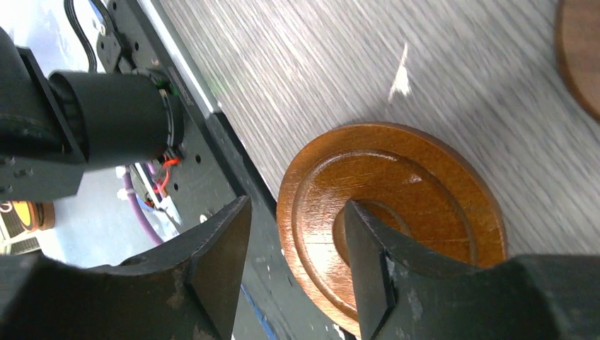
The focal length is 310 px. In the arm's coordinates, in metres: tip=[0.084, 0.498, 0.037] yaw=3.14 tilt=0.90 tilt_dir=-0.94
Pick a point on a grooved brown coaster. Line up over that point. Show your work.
Grooved brown coaster: pixel (581, 37)
Where the gripper would land: (306, 201)
Offset right in the image ~ 0.097 m
Offset up in the image ~ 0.067 m
Image right, in the arm's axes = (cos(yaw), sin(yaw)) = (cos(3.14), sin(3.14)) = (-1.000, 0.002)
Image up, in the arm's axes = (-sin(yaw), cos(yaw)) = (-0.002, -1.000)
Move = offset right * image right + offset up * image up = 0.097 * (-1.000, 0.002) + 0.067 * (-0.002, -1.000) = (-0.097, -0.067) m
New position = tip + move = (0.084, 0.498) + (-0.097, -0.067) = (-0.013, 0.431) m
Length of the move = sqrt((-0.097)**2 + (-0.067)**2) = 0.118 m
Lined up to begin with (within 0.02 m)? 0.118 >= 0.02, so no
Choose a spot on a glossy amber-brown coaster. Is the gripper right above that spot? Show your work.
Glossy amber-brown coaster: pixel (380, 164)
Where the gripper would land: (306, 201)
Offset right in the image ~ 0.037 m
Offset up in the image ~ 0.023 m
Image right, in the arm's axes = (cos(yaw), sin(yaw)) = (cos(3.14), sin(3.14)) = (-1.000, 0.002)
Image up, in the arm's axes = (-sin(yaw), cos(yaw)) = (-0.002, -1.000)
Move = offset right * image right + offset up * image up = 0.037 * (-1.000, 0.002) + 0.023 * (-0.002, -1.000) = (-0.037, -0.023) m
New position = tip + move = (0.084, 0.498) + (-0.037, -0.023) = (0.047, 0.475) m
Length of the move = sqrt((-0.037)**2 + (-0.023)**2) = 0.044 m
Lined up (within 0.02 m)? 0.044 >= 0.02, so no
